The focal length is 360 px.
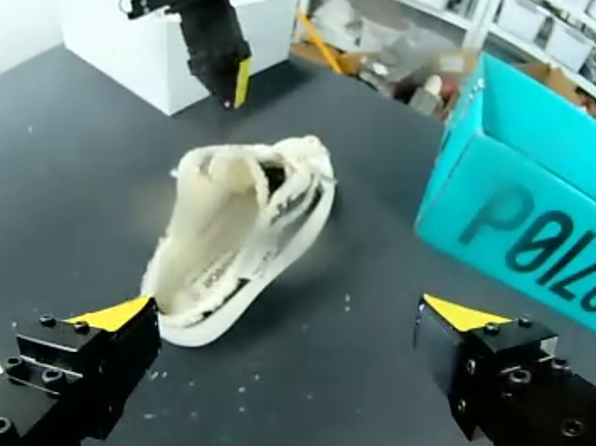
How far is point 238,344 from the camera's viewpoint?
0.293 m

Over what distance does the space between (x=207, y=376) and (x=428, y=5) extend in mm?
2238

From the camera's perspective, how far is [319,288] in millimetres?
343

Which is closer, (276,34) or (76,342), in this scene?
(76,342)

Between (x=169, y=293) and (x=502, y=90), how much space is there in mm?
554

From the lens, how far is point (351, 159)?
0.478 meters

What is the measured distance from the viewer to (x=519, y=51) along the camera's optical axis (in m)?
1.690

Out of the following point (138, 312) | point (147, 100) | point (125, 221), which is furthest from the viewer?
point (147, 100)

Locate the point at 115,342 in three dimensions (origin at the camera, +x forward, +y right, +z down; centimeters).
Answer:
(7.9, -4.6, 3.2)

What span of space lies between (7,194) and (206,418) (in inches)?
13.53

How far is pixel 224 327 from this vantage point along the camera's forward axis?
0.883ft

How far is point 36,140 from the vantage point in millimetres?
387

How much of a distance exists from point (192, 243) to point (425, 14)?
2.366 meters

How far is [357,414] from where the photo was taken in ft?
0.885

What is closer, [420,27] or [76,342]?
[76,342]

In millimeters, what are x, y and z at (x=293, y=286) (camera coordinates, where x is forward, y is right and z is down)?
(340, -4, 62)

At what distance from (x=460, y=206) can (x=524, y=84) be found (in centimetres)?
29.7

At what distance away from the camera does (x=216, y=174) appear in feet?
0.996

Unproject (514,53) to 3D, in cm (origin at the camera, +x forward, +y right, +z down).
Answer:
(171.6, 135.4, -100.0)

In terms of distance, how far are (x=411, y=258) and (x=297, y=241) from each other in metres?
0.152

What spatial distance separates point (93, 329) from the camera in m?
0.075

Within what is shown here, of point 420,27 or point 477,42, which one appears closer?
point 477,42

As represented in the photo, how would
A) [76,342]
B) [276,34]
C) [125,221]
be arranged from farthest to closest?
[276,34] > [125,221] > [76,342]
